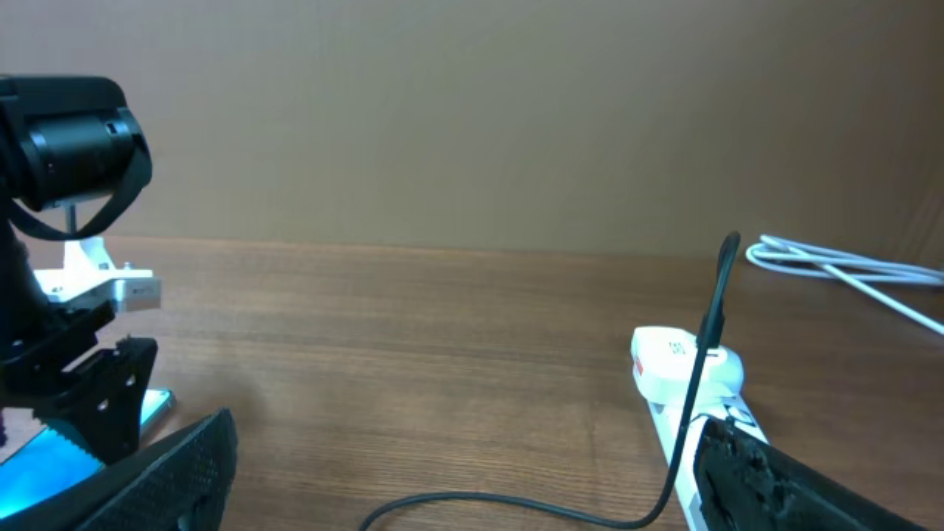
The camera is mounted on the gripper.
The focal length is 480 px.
Input: My fingers need to get to the phone. Left or right, up or down, forward or back, by how much each in cm?
Output: 27.0 cm left / 17.4 cm down / 15.1 cm forward
